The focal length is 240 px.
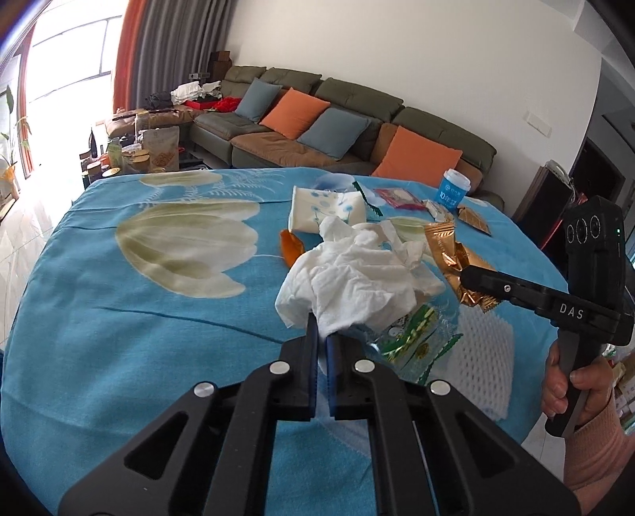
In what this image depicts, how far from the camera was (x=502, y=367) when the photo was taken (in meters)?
0.180

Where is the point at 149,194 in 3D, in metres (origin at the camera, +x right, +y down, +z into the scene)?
(-0.213, -0.077, 0.244)

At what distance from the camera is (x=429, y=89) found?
4.276ft

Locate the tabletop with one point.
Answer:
(99,318)

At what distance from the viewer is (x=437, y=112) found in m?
1.345

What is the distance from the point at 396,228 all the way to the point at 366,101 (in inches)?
62.92

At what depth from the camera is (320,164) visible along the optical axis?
1.296 m

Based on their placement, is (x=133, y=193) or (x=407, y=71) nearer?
(x=133, y=193)

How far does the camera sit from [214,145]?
5.428 feet

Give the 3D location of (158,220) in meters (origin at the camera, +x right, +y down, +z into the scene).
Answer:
(-0.171, -0.038, 0.215)

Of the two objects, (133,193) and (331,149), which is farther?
(331,149)

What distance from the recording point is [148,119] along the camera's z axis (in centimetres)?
115.8

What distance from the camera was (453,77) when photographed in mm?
1154

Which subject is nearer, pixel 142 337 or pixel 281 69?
pixel 142 337

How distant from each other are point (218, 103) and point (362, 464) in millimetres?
2647

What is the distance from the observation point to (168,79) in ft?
7.069

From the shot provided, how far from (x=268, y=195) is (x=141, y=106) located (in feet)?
11.483

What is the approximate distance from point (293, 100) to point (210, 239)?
180.6 cm
